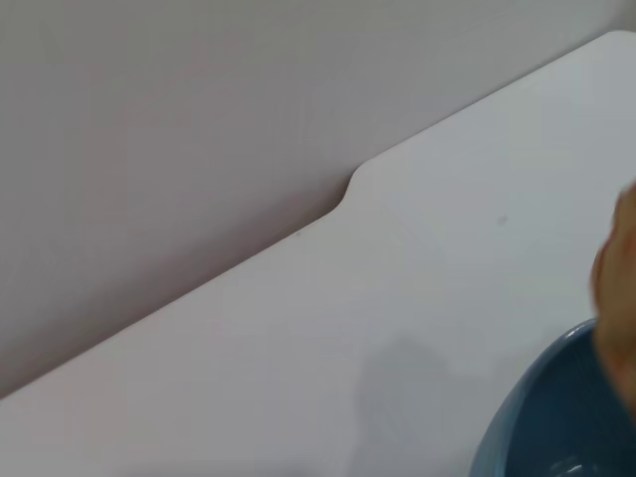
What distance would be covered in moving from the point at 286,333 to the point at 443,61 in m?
0.23

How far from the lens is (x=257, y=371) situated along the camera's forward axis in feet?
1.02

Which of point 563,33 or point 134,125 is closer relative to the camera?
point 134,125

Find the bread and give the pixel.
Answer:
(618, 288)

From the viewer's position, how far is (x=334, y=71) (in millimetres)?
352

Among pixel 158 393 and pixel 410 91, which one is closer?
pixel 158 393

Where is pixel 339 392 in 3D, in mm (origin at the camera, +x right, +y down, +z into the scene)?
(14, 76, 306)

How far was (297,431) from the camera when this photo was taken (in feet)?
0.95

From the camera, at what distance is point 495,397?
0.31 metres

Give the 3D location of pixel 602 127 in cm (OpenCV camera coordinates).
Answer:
(23.1, -9.0, 48.5)

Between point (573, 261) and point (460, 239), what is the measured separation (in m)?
0.07

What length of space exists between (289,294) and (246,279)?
0.03 metres

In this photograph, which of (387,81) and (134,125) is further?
(387,81)

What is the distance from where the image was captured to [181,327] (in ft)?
1.08

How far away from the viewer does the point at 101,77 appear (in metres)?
0.25

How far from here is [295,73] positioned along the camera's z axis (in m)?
0.33

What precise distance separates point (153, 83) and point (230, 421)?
6.35 inches

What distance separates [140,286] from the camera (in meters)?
0.35
